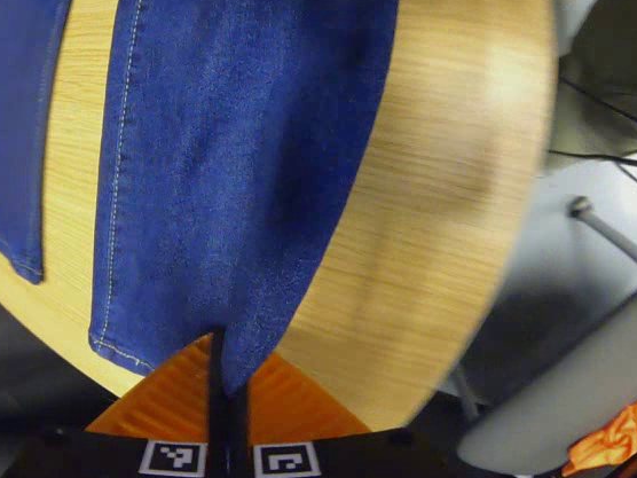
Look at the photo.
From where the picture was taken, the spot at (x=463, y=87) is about 10.8 centimeters away.
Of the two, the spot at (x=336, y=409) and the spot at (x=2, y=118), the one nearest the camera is the spot at (x=336, y=409).
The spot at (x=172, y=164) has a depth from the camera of 14.0 centimeters.
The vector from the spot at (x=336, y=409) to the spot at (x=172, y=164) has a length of 12.1 centimeters.
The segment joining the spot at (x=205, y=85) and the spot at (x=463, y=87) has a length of 9.5 centimeters.
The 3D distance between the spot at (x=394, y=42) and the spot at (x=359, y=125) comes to 3.6 centimeters.
